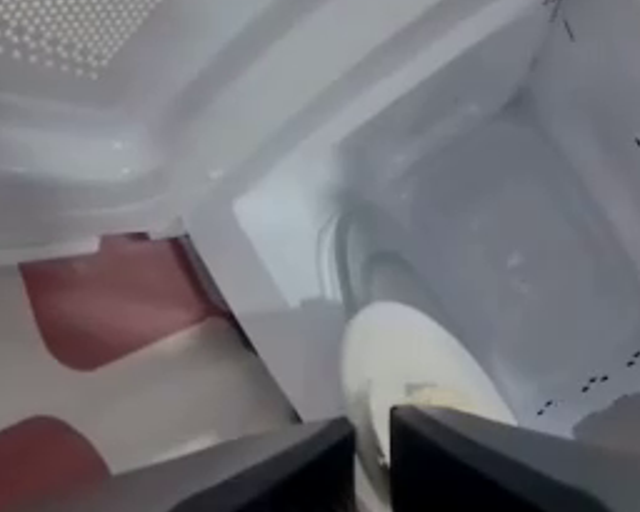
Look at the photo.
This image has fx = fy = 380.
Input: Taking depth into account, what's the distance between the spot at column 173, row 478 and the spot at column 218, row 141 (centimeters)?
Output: Looks like 10 cm.
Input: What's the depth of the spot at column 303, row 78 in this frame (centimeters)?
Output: Depth: 11 cm.
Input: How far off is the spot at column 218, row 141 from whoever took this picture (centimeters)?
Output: Looks like 12 cm.
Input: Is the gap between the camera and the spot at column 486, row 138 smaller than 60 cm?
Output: yes
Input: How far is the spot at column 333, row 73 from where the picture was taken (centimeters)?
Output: The camera is 12 cm from the spot at column 333, row 73.
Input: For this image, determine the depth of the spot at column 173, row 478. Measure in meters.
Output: The spot at column 173, row 478 sits about 0.07 m away.
